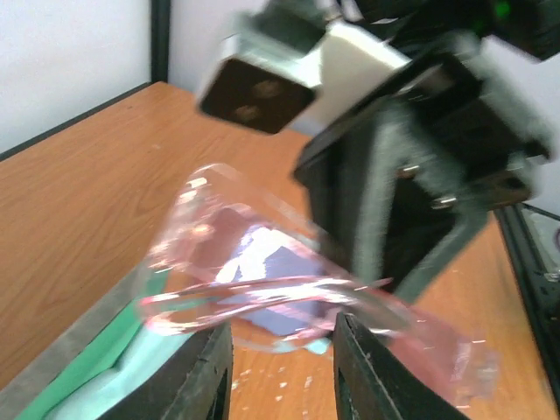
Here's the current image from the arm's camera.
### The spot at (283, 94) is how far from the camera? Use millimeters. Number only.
136

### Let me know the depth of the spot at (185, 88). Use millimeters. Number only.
753

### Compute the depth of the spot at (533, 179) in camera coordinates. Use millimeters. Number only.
129

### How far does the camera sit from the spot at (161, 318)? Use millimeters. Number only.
83

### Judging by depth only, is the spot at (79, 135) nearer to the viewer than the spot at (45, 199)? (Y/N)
N

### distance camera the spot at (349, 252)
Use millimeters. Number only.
118

